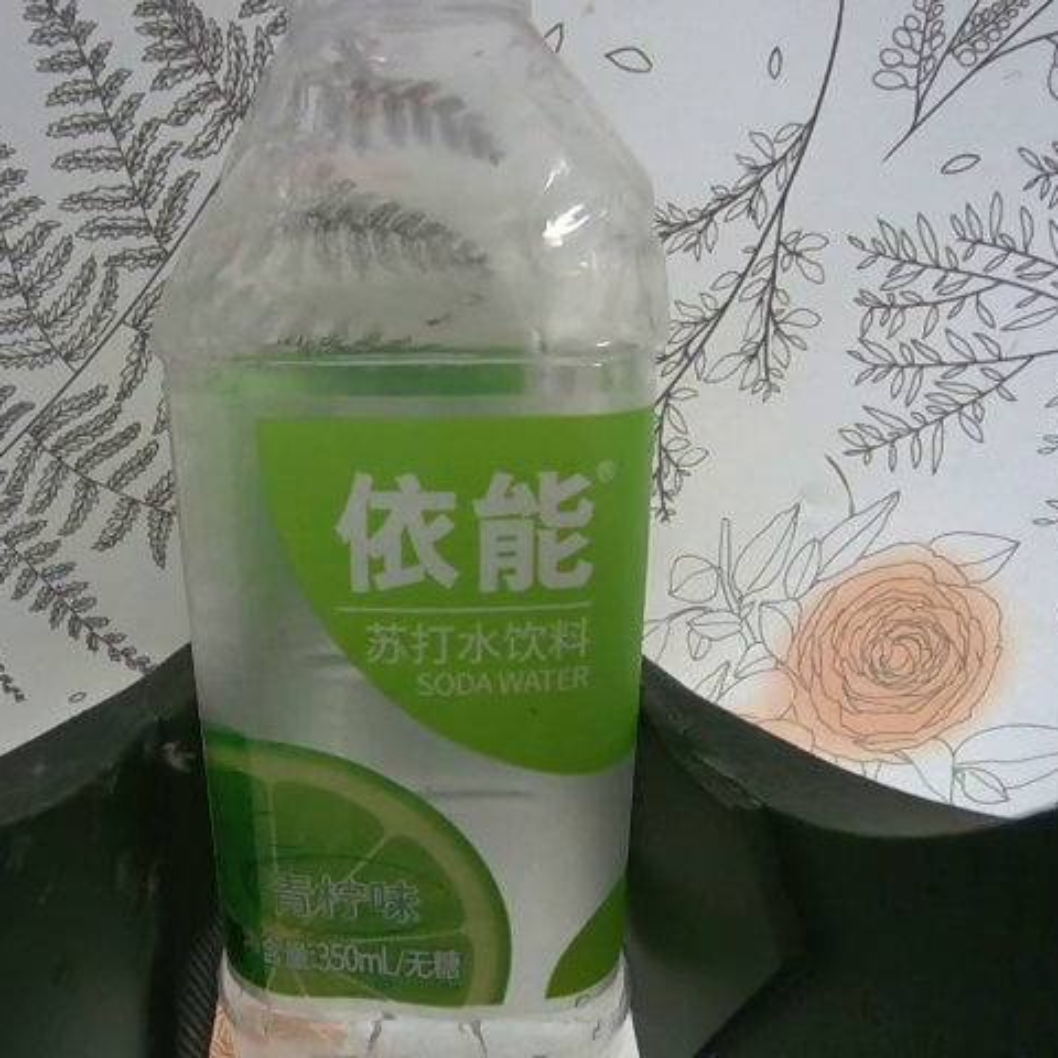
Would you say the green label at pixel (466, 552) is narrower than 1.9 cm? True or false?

false

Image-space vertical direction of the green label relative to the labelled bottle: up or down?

down

